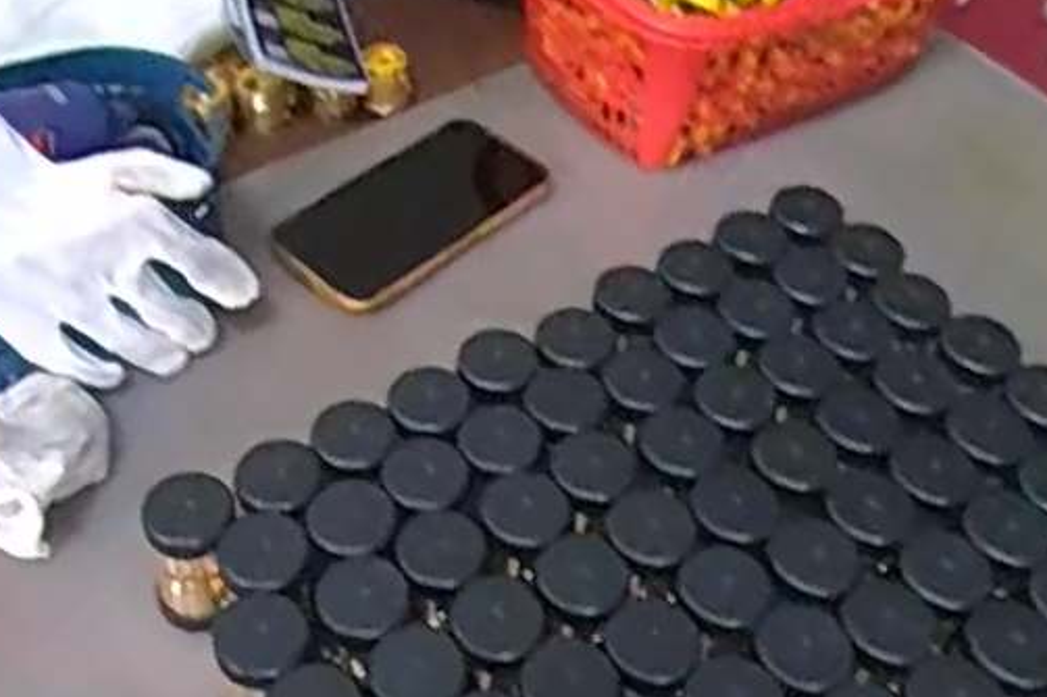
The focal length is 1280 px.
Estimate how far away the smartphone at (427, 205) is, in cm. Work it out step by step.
Edges: (301, 283), (523, 150)
Real span parallel to the image plane ≈ 13.9 cm
Span in the image = √((523 - 301)² + (283 - 150)²) = 259 px
Depth = focal length · real span / span in the image = 1280 · 13.9 / 259 = 68.7 cm
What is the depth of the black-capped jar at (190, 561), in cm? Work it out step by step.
Edges: (187, 472), (187, 630)
Real span parallel to the image plane ≈ 6.2 cm
Span in the image = 630 - 472 = 158 px
Depth = focal length · real span / span in the image = 1280 · 6.2 / 158 = 50.2 cm
